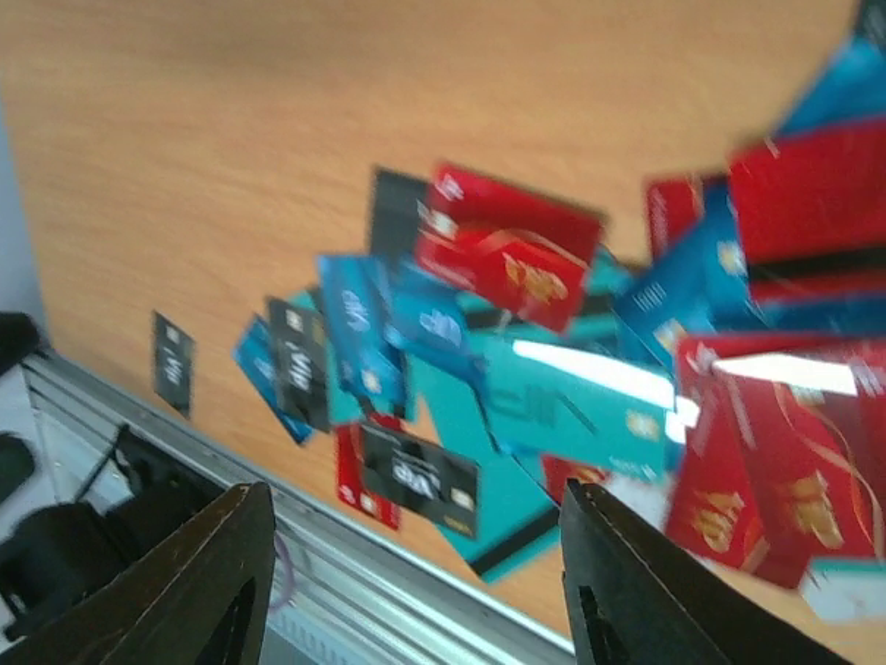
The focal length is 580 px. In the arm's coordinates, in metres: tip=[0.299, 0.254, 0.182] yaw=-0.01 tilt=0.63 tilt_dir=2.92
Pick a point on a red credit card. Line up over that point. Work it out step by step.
Red credit card: at (809, 192)
Where the gripper would land: (666, 287)
Offset right in the image ~ 0.039 m
Offset up in the image ~ 0.039 m
Image right, in the arm's axes = (cos(yaw), sin(yaw)) = (cos(-0.01), sin(-0.01)) = (1.000, -0.010)
Image up, in the arm's axes = (-sin(yaw), cos(yaw)) = (0.010, 1.000)
Move = offset right * image right + offset up * image up = 0.039 * (1.000, -0.010) + 0.039 * (0.010, 1.000) = (0.039, 0.039) m
Target = tip + move = (0.299, 0.254) + (0.039, 0.039) = (0.338, 0.293) m
Length of the move = sqrt(0.039**2 + 0.039**2) = 0.055 m
Lined up before the move (within 0.02 m)? 0.055 >= 0.02, so no
